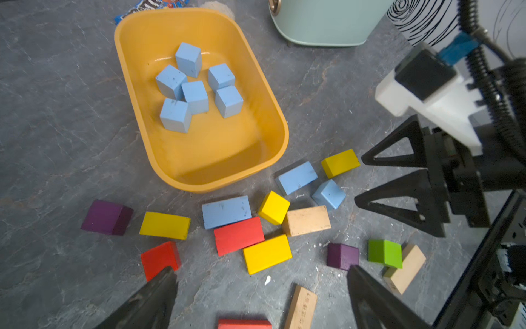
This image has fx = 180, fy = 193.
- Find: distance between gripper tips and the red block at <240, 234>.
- I estimate 141 mm.
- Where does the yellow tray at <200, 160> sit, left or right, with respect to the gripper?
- left
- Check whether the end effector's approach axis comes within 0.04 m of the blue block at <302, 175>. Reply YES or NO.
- NO
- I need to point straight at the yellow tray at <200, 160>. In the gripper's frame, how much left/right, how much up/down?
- Aligning the claw with the yellow tray at <200, 160> in the gripper's own frame takes 87 mm to the left and 23 mm down.
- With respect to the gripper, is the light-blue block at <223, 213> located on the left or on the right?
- That's left.
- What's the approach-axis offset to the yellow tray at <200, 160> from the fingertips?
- Around 173 mm to go.
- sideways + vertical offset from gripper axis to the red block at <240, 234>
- To center the red block at <240, 234> on the tool axis, the gripper moves 27 mm to the left and 88 mm down.
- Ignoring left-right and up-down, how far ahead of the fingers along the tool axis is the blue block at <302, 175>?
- 180 mm from the fingertips.
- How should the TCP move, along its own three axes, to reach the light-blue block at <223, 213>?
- Shift 48 mm to the left, 68 mm down and 121 mm forward.
